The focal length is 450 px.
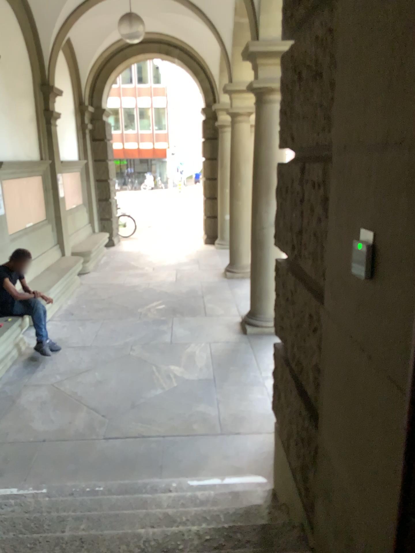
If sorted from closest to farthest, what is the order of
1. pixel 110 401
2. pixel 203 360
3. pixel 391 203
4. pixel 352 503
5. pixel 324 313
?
pixel 391 203 < pixel 352 503 < pixel 324 313 < pixel 110 401 < pixel 203 360

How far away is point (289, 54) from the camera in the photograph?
6.76ft

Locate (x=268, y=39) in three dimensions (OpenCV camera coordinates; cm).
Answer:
(30, -112, 220)

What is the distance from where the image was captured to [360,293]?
3.85 feet

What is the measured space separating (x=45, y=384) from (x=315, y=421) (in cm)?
354

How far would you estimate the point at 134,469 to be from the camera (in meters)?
3.29

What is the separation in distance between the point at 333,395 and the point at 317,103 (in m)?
1.03

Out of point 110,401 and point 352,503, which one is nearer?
point 352,503

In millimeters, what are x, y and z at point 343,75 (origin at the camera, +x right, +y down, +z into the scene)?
(380, -540, 1255)

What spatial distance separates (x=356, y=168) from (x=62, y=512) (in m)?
2.28

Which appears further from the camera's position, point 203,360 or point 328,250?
point 203,360

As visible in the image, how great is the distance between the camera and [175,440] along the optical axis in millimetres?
3717

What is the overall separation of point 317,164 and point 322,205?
0.17 meters

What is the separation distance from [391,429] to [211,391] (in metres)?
3.57

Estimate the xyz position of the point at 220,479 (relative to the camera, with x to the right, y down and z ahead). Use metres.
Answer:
(0.09, 1.39, 3.01)

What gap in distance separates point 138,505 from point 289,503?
0.84m

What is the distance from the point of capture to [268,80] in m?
2.21

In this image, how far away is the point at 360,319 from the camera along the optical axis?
118cm

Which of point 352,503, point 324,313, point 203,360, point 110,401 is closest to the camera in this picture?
point 352,503

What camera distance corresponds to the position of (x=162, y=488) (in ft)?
9.37

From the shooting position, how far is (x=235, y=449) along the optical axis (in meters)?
3.57

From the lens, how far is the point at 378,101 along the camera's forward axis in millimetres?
1029

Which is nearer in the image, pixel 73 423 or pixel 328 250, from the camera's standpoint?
pixel 328 250
